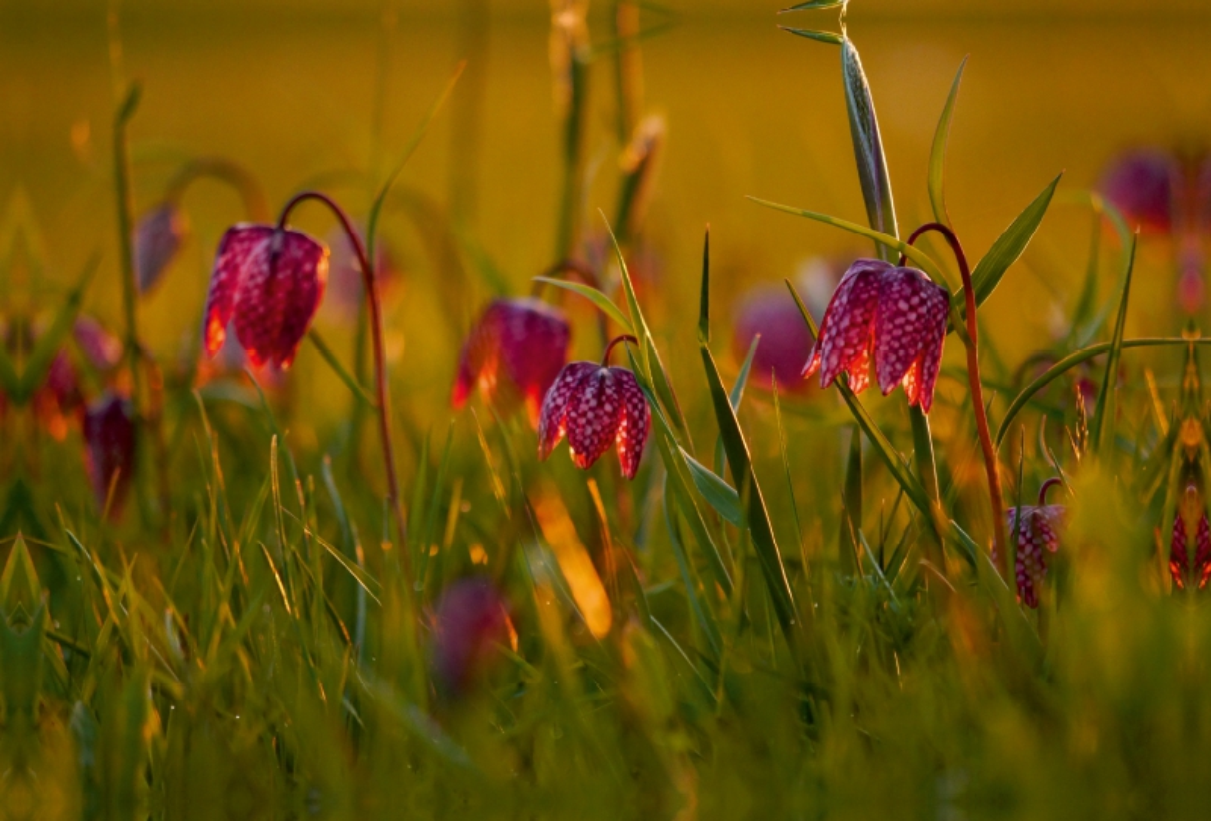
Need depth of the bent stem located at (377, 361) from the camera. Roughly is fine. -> The bent stem located at (377, 361) is at a depth of 61cm.
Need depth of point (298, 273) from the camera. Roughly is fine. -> Point (298, 273) is at a depth of 62cm.
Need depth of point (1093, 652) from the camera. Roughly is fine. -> Point (1093, 652) is at a depth of 45cm.
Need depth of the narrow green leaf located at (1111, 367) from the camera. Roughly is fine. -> The narrow green leaf located at (1111, 367) is at a depth of 52cm.
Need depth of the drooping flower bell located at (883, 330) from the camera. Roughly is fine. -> The drooping flower bell located at (883, 330) is at a depth of 52cm.
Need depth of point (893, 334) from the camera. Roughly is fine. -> Point (893, 334) is at a depth of 52cm.
